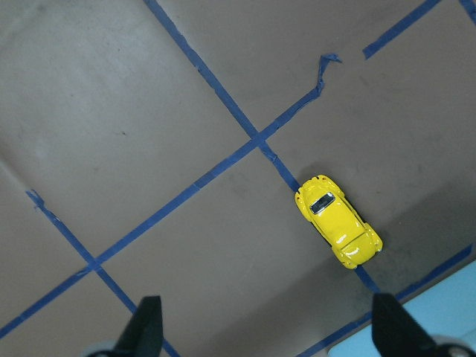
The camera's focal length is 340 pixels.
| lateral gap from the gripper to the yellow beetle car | 96 mm to the right |
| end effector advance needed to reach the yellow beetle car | 166 mm |
